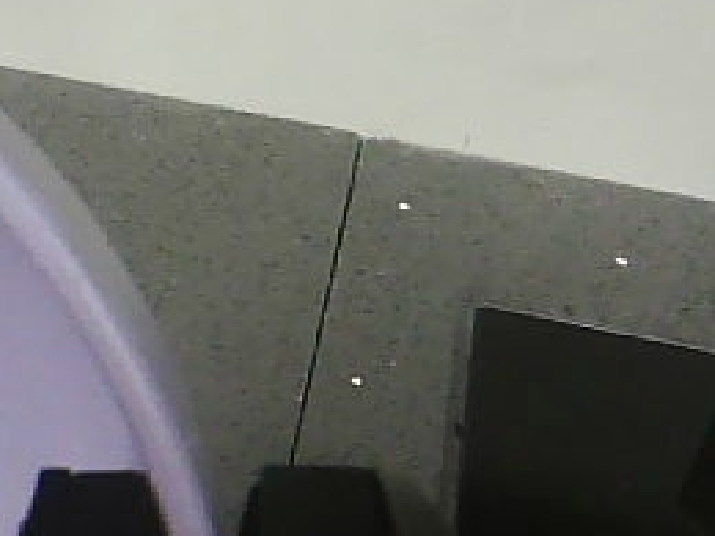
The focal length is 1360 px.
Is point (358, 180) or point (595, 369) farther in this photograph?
point (358, 180)

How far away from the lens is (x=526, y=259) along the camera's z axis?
0.612 meters

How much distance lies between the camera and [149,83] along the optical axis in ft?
2.155

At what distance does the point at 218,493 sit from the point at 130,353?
40.7 cm

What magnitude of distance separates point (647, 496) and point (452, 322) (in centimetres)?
10.7

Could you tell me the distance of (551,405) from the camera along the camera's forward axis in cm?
54.2

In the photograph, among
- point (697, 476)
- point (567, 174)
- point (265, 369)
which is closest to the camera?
point (697, 476)

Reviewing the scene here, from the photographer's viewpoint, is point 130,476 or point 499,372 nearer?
point 130,476

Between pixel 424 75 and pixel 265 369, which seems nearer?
pixel 265 369

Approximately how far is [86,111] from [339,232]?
142 mm

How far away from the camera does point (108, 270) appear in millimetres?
102

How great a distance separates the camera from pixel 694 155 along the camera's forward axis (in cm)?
64.6

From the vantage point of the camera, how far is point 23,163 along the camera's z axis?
0.328 ft

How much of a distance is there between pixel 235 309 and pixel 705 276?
0.210 metres

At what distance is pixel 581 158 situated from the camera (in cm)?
65.5

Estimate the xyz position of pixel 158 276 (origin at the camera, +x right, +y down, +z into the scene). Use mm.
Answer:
(-84, 4, 572)

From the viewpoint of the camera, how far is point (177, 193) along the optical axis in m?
0.611

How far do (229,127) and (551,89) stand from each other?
0.152 meters

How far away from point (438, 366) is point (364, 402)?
0.123 feet

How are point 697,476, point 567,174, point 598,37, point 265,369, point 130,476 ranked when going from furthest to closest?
point 567,174
point 598,37
point 265,369
point 697,476
point 130,476

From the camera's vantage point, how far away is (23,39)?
0.648 meters

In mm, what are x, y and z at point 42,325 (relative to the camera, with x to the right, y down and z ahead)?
(-34, 6, 145)

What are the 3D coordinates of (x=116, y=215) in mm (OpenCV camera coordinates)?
(-106, -23, 596)
